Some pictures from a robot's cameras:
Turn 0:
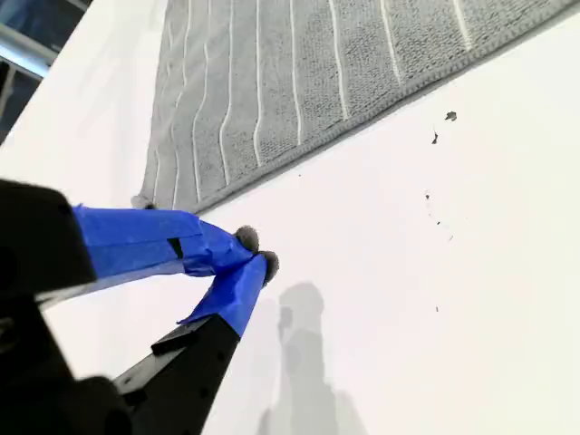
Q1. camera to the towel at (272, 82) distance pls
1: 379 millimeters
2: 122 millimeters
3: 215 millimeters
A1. 3

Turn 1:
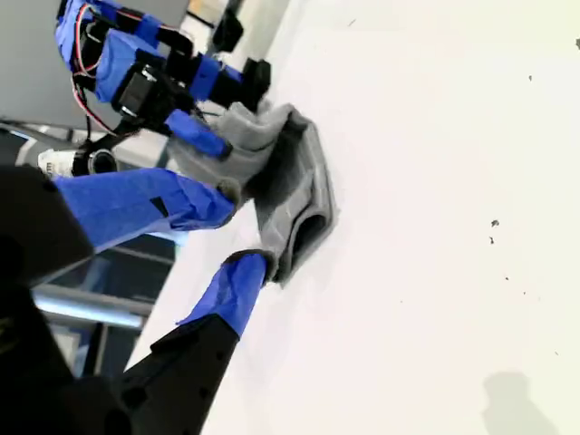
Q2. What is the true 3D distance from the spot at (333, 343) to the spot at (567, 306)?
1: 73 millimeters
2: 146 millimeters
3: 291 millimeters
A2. 2

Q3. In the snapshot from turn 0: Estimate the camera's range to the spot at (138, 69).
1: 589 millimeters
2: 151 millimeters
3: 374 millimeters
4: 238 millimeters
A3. 3

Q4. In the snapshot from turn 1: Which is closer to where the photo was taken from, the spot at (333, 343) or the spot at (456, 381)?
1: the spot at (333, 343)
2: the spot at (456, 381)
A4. 2

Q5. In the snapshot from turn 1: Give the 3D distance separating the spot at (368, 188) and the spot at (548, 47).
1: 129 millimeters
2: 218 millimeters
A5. 1

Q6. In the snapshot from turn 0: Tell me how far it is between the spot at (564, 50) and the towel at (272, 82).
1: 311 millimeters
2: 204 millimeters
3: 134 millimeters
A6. 3

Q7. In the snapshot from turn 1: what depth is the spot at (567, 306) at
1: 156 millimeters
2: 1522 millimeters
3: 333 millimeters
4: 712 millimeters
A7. 1

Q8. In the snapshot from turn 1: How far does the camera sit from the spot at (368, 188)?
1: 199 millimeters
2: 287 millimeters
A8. 2

